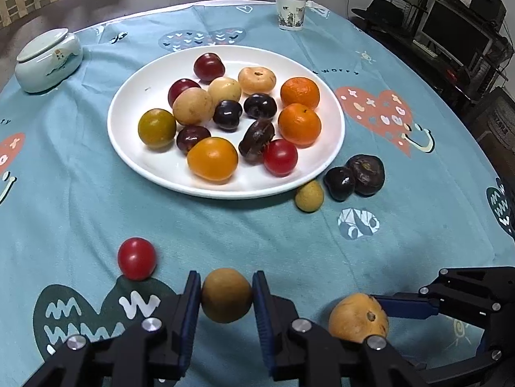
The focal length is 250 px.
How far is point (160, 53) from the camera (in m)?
0.351
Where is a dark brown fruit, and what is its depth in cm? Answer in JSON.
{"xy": [366, 175], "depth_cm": 21.7}
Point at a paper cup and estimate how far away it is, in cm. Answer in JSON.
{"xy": [291, 12], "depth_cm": 38.3}
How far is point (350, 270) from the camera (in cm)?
19.0
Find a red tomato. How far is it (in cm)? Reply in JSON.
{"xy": [136, 259], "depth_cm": 17.1}
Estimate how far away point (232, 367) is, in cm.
15.3
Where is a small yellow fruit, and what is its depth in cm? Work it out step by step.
Pixel: (310, 196)
Edge pixels: (295, 205), (323, 190)
Span in the image = sqrt((323 - 295)**2 + (205 - 190)**2) = 32 px
Actual span ~ 2.8 cm
Distance = focal length * actual span / span in the image = 250 * 2.8 / 32 = 21.9 cm
